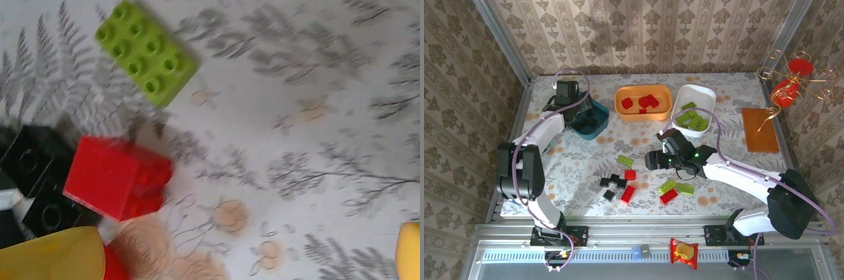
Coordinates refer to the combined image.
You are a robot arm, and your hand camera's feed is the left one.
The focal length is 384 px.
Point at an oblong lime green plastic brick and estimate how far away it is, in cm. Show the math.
Location: (145, 49)
Opposite edges: (125, 72), (167, 30)
Size in the image = √((167 - 125)² + (72 - 30)²) = 59 px
Actual size ≈ 3.3 cm
Distance from the camera = focal length · actual size / size in the image = 384 · 3.3 / 59 = 21.5 cm
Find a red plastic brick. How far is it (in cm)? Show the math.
Location: (116, 177)
Opposite edges: (72, 163), (162, 195)
Size in the image = √((162 - 72)² + (195 - 163)²) = 96 px
Actual size ≈ 5.0 cm
Distance from the camera = focal length · actual size / size in the image = 384 · 5.0 / 96 = 20.0 cm
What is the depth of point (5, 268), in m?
0.071
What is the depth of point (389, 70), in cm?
18.2
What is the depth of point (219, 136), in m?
0.206
